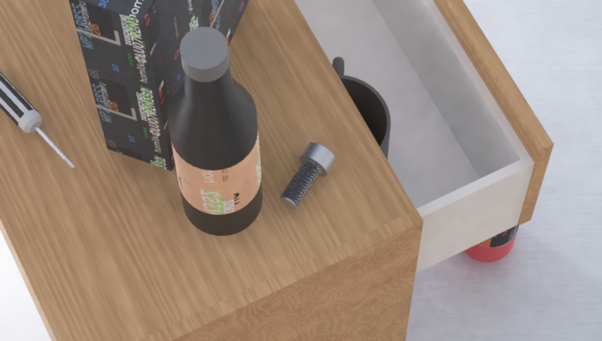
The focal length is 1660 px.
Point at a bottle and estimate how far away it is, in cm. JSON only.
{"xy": [214, 138], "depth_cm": 108.9}
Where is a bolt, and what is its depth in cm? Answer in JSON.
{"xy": [307, 173], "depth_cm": 122.5}
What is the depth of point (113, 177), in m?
1.246
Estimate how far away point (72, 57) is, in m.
1.289
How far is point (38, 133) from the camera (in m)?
1.251
